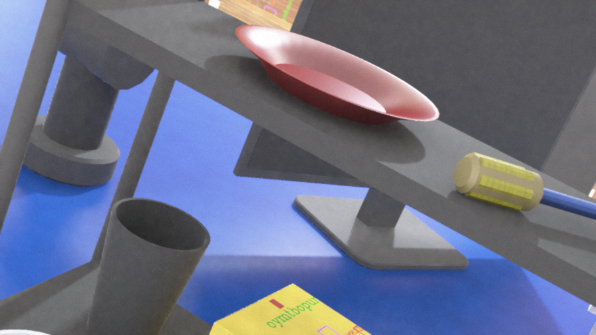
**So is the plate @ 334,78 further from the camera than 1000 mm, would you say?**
No

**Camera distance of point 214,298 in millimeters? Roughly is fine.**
I'd estimate 858 mm.

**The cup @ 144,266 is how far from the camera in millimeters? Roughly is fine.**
Its depth is about 655 mm.

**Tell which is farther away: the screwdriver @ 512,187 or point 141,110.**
That's point 141,110.

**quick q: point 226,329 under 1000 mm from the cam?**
Yes

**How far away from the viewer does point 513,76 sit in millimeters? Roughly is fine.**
The depth is 1171 mm.

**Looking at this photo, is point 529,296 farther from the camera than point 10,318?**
Yes

